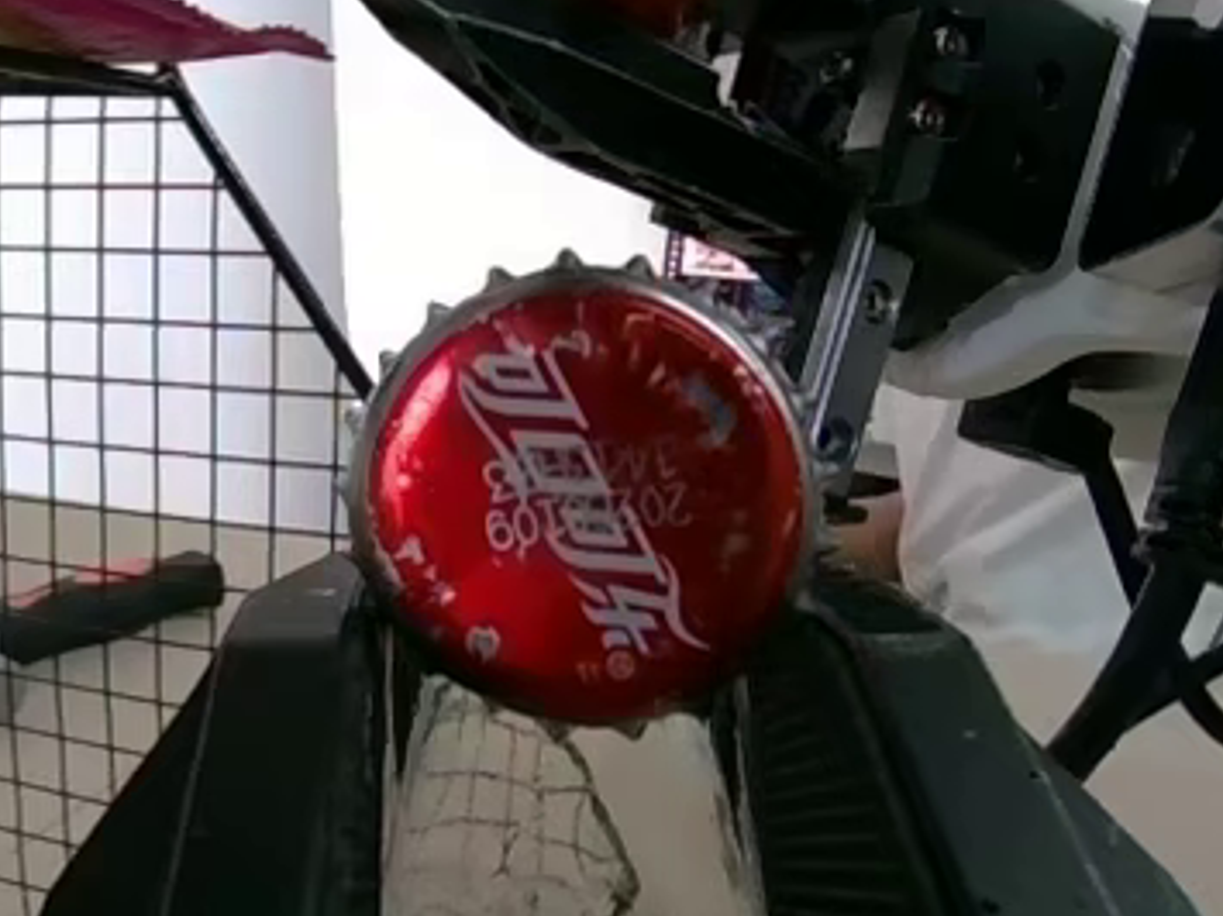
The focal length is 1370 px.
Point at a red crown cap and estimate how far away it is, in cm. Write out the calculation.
Pixel: (587, 490)
Edges: (387, 372), (777, 618)
Apparent size = √((777 - 387)² + (618 - 372)²) = 461 px
Actual size ≈ 2.6 cm
Distance = focal length × actual size / apparent size = 1370 × 2.6 / 461 = 7.7 cm
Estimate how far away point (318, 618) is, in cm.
7.9
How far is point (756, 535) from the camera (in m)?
0.075
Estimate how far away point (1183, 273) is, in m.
0.150
